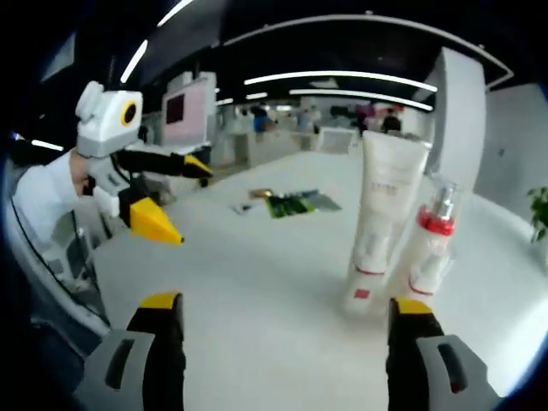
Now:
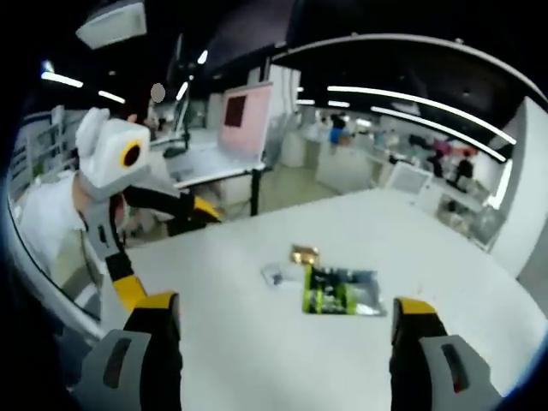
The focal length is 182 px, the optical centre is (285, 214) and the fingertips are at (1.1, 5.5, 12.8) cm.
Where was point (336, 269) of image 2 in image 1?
[289, 194]
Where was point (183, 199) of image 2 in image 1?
[173, 157]
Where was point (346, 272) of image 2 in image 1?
[297, 194]
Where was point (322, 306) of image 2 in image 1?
[286, 212]
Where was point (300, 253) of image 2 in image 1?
[257, 192]
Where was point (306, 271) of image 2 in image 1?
[266, 199]
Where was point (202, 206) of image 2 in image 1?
[192, 161]
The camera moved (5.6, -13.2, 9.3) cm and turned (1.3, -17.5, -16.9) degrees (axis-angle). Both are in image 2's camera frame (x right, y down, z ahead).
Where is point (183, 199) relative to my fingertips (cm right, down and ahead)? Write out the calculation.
In image 1: (173, 157)
Lens distortion: too large to triangulate
Depth by eye ≈ 20.2 cm
Right of the camera ≈ -12.7 cm
Down from the camera ≈ -1.9 cm
From the fingertips = (right, down, depth) - fingertips = (-12.7, -1.9, 20.2) - (1.1, 5.5, 12.8) = (-13.8, -7.4, 7.4) cm
Between the fingers? no
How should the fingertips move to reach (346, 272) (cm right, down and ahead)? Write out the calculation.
In image 1: (297, 194)
Lens distortion: too large to triangulate
Depth by eye ≈ 35.1 cm
Right of the camera ≈ 12.7 cm
Down from the camera ≈ 12.2 cm
From the fingertips = (right, down, depth) - fingertips = (12.7, 12.2, 35.1) - (1.1, 5.5, 12.8) = (11.6, 6.7, 22.3) cm
Between the fingers? no
